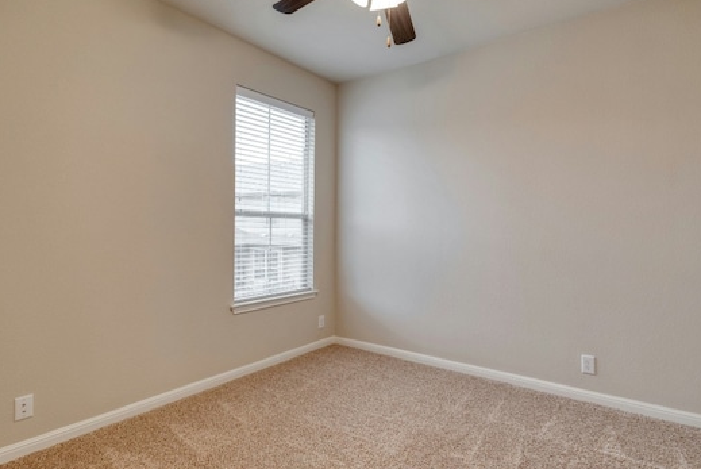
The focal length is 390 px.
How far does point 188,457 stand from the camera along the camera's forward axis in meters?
2.03

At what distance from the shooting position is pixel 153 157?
2601 mm

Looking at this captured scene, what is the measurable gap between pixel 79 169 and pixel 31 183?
0.22 meters

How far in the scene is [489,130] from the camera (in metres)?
2.93

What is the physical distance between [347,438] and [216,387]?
1206 mm

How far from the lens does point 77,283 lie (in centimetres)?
229

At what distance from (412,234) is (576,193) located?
51.9 inches

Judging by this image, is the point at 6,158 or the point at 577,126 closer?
the point at 6,158

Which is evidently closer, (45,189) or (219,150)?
(45,189)

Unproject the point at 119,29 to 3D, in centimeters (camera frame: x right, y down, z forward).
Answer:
(-134, -121, 243)

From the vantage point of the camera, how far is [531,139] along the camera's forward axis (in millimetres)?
2730

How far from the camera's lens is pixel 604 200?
243 centimetres

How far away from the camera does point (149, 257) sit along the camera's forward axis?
2587 mm

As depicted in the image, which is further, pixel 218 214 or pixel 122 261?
pixel 218 214

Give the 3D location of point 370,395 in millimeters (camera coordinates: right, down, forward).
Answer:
(150, 1113, 2716)

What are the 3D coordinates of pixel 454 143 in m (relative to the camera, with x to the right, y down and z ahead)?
(0.85, -0.73, 3.12)

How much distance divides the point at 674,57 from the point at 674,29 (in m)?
0.17

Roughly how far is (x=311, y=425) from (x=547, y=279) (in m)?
1.84

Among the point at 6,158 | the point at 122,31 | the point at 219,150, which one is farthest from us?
the point at 219,150

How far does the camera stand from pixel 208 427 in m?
2.33

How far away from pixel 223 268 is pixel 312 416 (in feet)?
4.12

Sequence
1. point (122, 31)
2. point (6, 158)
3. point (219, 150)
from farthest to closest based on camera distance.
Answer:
point (219, 150)
point (122, 31)
point (6, 158)

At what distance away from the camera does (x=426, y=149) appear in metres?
3.29
